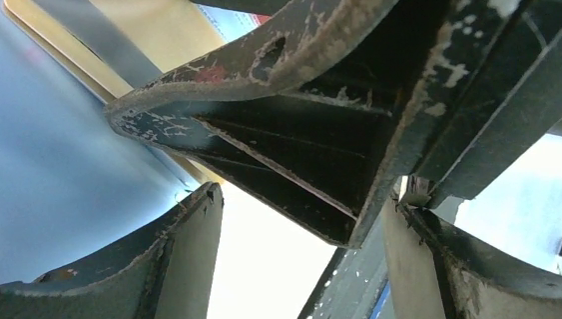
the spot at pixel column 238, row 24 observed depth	17.4 cm
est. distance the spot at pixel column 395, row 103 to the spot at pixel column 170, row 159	11.7 cm
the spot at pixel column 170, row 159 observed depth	16.4 cm
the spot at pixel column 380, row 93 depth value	6.3 cm
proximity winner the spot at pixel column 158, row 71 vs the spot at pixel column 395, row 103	The spot at pixel column 395, row 103
